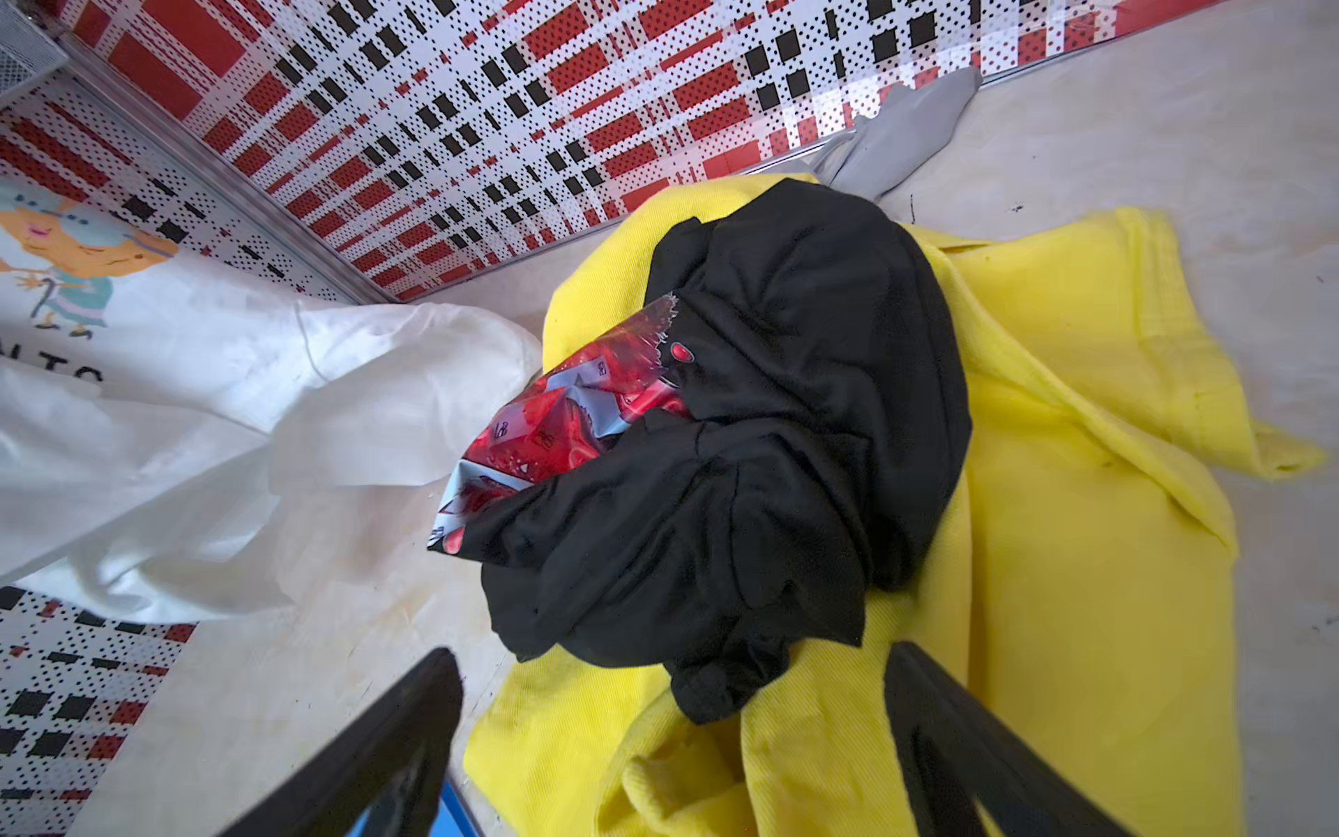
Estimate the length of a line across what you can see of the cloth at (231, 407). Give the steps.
Real size ≈ 21.2 cm
Edges: (172, 620), (267, 281)
Apparent size = √((267 − 172)² + (620 − 281)²) = 352 px
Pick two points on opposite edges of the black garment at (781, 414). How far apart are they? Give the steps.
Real size ≈ 22.1 cm
Edges: (611, 665), (905, 233)
Apparent size = √((905 − 611)² + (665 − 233)²) = 523 px
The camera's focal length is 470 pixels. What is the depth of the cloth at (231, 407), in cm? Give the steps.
Distance from the camera = focal length × real size ÷ apparent size = 470 × 21.2 ÷ 352 = 28.3 cm
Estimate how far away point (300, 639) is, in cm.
42.1
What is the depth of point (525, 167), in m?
0.581
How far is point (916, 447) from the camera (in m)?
0.164
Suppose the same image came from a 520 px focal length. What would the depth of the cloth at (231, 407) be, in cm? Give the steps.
Distance from the camera = focal length × real size ÷ apparent size = 520 × 21.2 ÷ 352 = 31.3 cm
